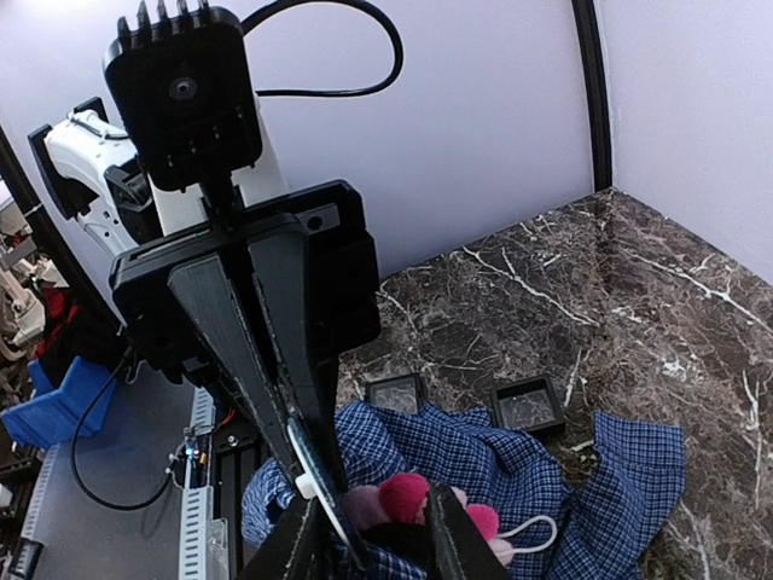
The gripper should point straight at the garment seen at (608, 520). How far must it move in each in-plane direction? 0.192 m right and 0.200 m down.
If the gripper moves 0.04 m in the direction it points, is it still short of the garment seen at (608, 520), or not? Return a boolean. True
